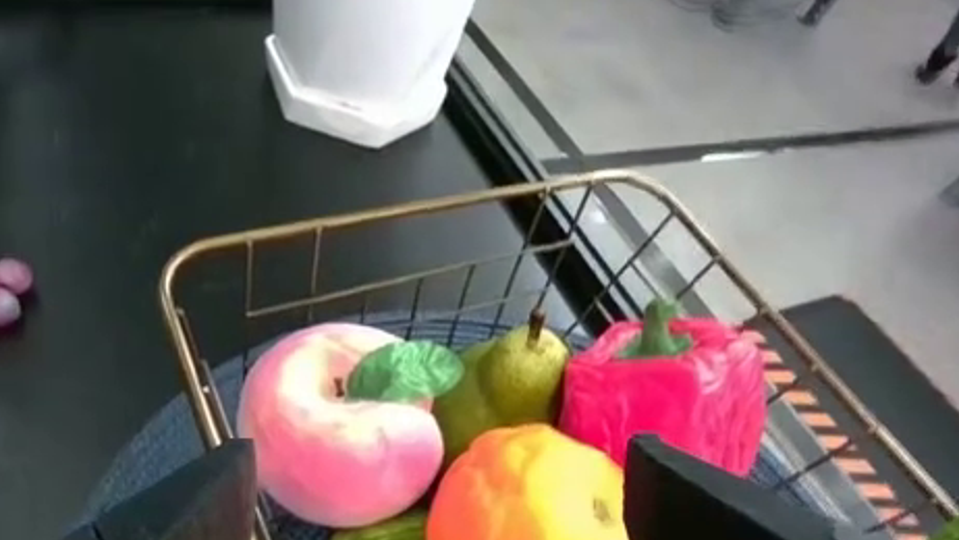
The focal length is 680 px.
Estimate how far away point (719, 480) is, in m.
0.09
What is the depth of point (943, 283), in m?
2.13
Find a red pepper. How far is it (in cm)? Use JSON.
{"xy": [669, 389], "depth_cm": 22.8}
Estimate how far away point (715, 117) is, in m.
2.48
